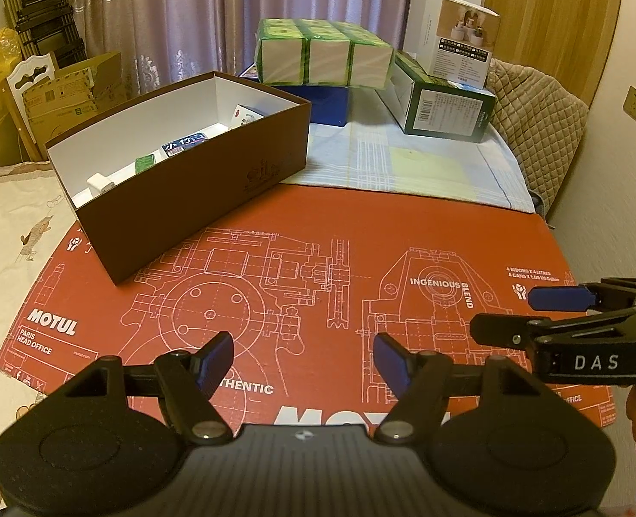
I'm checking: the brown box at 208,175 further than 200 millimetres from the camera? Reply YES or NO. YES
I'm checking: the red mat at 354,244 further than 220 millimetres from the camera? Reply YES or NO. YES
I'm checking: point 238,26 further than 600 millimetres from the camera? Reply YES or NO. YES
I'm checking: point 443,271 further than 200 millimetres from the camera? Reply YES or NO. YES
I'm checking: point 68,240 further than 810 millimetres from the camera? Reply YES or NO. NO
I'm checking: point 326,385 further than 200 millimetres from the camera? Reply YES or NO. YES
